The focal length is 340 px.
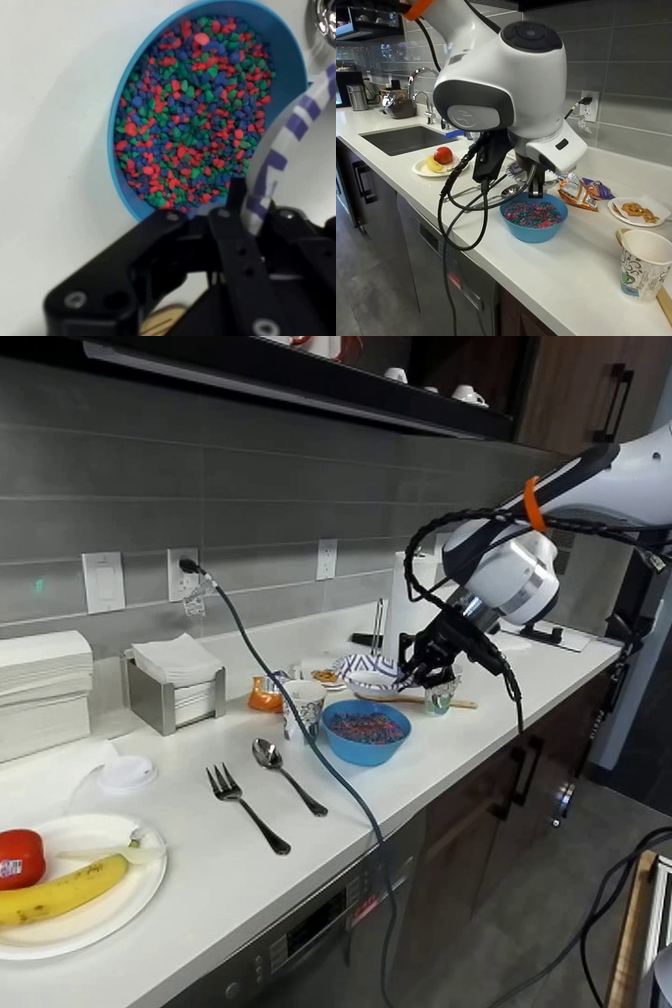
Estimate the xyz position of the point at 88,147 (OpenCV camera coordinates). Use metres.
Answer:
(-0.062, -0.016, 0.272)

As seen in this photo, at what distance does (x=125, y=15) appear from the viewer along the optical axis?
0.250 m

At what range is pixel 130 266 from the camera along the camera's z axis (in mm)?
97

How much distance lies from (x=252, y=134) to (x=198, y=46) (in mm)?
100

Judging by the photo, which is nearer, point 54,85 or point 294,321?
point 294,321

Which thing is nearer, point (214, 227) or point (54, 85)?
point (214, 227)

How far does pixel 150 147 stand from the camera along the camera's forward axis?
247 millimetres

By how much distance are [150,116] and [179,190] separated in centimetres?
7.2

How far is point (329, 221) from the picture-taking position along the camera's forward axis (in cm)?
12.5

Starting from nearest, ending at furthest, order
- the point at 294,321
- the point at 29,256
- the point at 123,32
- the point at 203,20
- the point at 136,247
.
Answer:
the point at 294,321 < the point at 136,247 < the point at 203,20 < the point at 123,32 < the point at 29,256

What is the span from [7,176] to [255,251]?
0.674 feet

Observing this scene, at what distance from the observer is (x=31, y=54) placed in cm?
22.8

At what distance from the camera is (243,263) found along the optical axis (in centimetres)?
9.2

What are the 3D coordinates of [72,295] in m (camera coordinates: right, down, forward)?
(-0.024, 0.032, 0.087)

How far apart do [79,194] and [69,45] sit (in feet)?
0.375

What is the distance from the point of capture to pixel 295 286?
92 mm

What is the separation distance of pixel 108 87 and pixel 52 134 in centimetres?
5.4

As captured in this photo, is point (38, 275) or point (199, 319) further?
point (38, 275)

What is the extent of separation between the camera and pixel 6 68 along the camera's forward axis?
0.735 ft

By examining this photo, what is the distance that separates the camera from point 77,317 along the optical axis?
0.263 feet

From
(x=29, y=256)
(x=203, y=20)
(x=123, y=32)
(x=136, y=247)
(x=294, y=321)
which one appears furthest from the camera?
(x=29, y=256)

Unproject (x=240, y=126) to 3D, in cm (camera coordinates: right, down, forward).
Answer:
(6.2, -3.5, 29.0)

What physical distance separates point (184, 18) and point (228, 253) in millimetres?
162
